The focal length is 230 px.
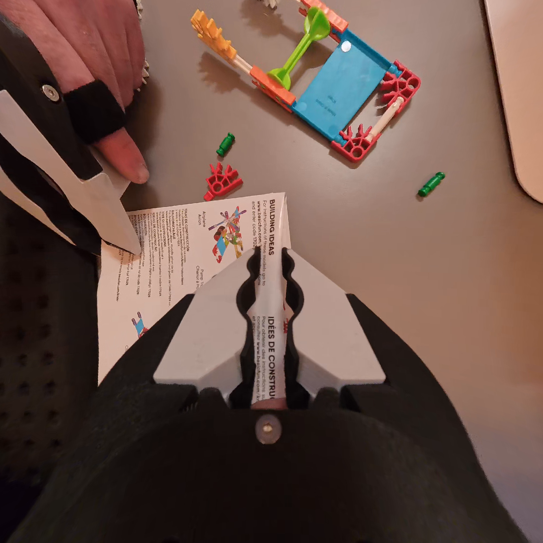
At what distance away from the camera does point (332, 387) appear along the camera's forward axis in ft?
0.210

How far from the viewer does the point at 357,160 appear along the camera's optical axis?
6.21 inches

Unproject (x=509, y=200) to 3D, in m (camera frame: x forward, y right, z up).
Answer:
(0.149, 0.156, 0.047)

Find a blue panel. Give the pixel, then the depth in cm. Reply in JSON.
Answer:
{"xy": [337, 87], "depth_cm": 15.8}

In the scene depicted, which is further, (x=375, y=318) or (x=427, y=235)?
(x=427, y=235)

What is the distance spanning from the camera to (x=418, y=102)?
0.158 m

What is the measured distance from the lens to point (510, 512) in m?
0.146

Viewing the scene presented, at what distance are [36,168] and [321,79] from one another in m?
0.197

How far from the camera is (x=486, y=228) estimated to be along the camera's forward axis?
151mm

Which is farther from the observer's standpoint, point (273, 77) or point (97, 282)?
point (97, 282)

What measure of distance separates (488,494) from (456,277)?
142 millimetres

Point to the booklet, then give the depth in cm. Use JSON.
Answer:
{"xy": [176, 249], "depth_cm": 17.2}

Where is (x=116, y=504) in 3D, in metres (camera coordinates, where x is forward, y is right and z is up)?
(0.039, -0.027, -0.040)

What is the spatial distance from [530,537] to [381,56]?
32.3cm

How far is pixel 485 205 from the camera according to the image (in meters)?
0.152

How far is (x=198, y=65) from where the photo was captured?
0.591 ft

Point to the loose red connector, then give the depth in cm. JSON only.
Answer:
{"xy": [222, 182], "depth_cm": 17.1}

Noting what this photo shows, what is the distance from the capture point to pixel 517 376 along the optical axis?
0.147 meters

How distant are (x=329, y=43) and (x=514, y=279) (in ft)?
0.684
